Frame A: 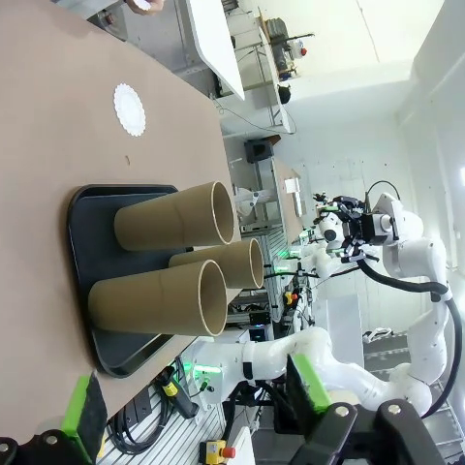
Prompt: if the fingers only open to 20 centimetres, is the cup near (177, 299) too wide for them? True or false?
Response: false

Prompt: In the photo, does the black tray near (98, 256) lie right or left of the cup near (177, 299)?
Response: left

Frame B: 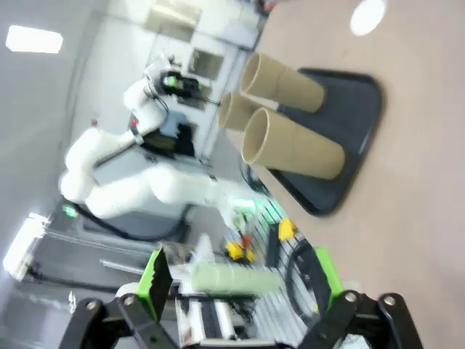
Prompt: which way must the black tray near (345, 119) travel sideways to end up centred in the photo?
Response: left

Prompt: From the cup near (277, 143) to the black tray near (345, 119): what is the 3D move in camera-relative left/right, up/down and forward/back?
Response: 13.6 centimetres to the right, 5.7 centimetres up, 7.2 centimetres forward

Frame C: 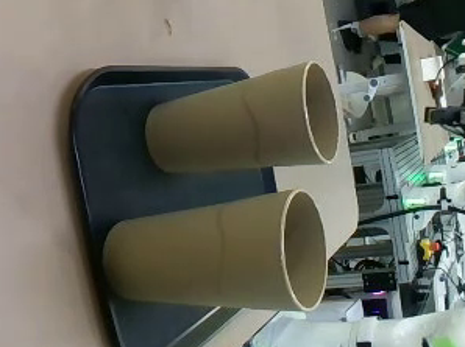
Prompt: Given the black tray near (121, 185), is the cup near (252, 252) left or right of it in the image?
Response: right

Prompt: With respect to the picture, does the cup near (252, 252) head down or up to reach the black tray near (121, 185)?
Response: up

